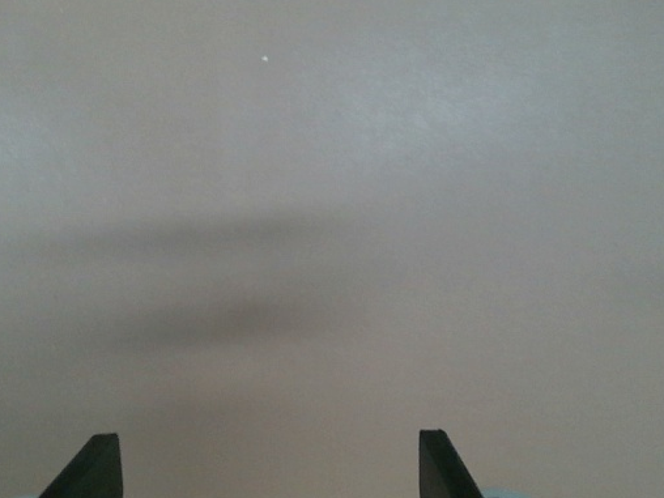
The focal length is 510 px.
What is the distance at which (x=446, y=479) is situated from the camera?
0.120 meters

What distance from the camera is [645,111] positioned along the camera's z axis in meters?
0.503

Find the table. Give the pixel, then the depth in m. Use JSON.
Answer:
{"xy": [271, 456], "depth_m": 0.575}

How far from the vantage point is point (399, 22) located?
493 millimetres

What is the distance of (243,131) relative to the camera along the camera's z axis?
1.682 feet

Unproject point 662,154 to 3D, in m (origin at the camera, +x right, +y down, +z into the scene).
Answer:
(0.322, -0.092, 0.510)

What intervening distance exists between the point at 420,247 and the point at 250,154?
0.200 metres

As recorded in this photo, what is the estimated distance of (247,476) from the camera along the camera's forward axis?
58.0 cm

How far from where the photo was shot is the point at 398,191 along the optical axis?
1.706 feet

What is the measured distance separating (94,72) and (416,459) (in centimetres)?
54.1

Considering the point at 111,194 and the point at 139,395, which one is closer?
the point at 111,194

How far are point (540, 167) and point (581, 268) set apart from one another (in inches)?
4.46

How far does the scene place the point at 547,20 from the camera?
0.490m

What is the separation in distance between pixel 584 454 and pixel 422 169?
364 mm

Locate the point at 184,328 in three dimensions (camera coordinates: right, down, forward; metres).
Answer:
(-0.163, 0.088, 0.552)

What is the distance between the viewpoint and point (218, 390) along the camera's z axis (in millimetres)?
563

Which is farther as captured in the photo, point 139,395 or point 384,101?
point 139,395

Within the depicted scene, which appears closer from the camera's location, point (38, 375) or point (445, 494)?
point (445, 494)
